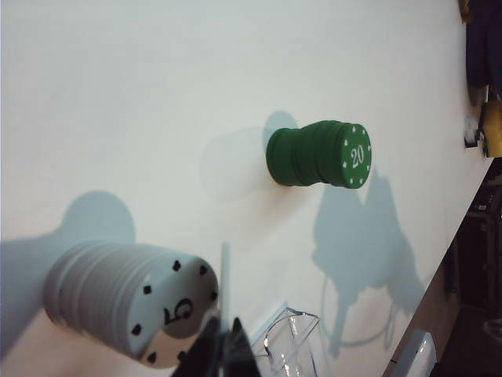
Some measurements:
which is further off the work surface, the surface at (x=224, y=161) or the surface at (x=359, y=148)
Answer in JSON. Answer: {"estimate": "surface at (x=359, y=148)"}
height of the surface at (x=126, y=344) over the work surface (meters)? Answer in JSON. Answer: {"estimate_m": 0.05}
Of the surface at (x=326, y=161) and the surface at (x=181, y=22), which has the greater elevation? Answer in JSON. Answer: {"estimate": "surface at (x=326, y=161)"}
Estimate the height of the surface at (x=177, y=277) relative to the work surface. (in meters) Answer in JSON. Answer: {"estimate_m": 0.05}
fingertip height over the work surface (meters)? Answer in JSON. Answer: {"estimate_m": 0.08}
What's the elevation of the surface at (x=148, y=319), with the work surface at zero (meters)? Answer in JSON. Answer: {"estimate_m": 0.05}
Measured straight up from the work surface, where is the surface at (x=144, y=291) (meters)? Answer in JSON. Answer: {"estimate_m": 0.05}
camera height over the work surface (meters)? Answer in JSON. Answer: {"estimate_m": 0.15}
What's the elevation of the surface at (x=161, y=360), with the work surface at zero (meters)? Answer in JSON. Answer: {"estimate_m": 0.05}
